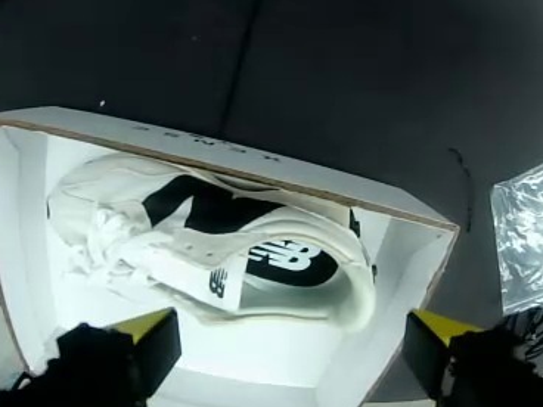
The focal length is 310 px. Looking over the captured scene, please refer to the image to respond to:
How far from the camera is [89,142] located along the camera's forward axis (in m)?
0.17

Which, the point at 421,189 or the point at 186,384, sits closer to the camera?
the point at 421,189

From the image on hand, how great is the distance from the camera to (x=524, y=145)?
0.911 ft

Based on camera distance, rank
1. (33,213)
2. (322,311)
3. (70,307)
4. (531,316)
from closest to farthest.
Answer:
(322,311)
(33,213)
(70,307)
(531,316)

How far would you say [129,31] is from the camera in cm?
24.0

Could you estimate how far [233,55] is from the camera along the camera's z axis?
25.2cm

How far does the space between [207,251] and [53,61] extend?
26.4cm

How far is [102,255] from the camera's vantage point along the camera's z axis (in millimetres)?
199

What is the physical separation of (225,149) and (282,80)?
0.09 m

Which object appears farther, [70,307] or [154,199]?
[70,307]

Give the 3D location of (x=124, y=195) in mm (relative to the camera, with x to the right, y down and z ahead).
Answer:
(-114, -6, 222)

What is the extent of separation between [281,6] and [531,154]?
1.102ft

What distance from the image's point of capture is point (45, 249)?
29.0 cm

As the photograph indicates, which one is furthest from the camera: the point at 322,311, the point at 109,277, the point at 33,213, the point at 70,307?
the point at 70,307

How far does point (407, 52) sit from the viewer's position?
0.25 meters

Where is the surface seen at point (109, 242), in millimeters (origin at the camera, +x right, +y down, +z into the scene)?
(-115, 27, 199)

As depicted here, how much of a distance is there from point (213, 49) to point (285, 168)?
0.430 feet

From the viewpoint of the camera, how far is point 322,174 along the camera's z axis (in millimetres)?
238

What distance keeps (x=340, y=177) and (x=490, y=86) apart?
0.21 meters

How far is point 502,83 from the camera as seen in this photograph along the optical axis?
0.842ft

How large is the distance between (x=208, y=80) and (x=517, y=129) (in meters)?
0.34

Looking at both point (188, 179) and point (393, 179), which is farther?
point (393, 179)

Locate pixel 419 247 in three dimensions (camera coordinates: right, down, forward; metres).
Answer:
(0.123, 0.036, 0.237)
